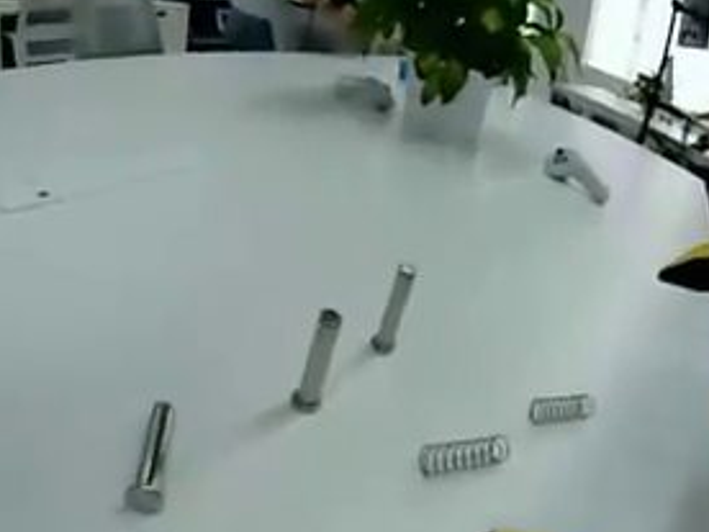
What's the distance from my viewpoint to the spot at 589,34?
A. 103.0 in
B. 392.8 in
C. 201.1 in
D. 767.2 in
C

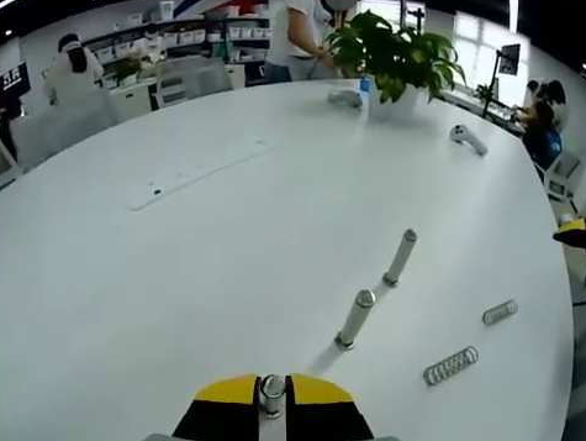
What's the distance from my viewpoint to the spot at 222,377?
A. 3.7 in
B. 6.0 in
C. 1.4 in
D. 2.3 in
B

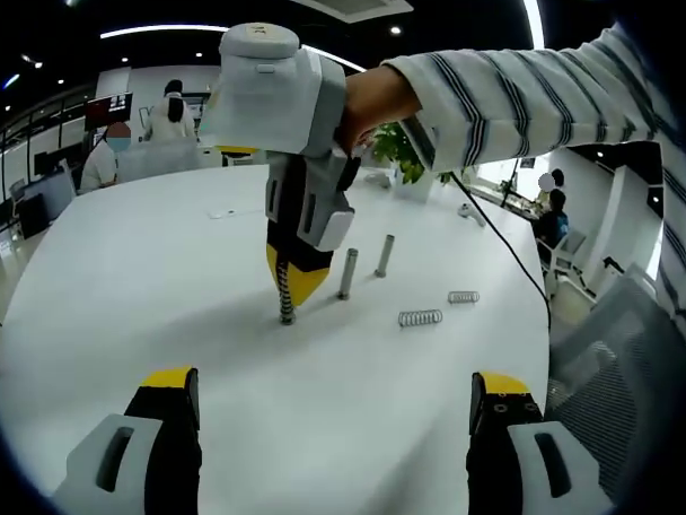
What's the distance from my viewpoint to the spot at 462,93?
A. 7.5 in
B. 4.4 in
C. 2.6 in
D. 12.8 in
B

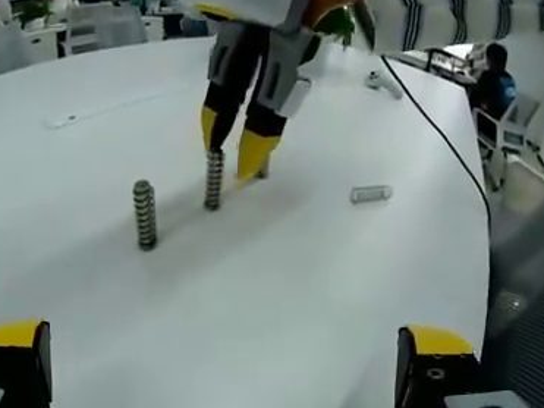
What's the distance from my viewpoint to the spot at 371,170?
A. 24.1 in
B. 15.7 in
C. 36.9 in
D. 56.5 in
B

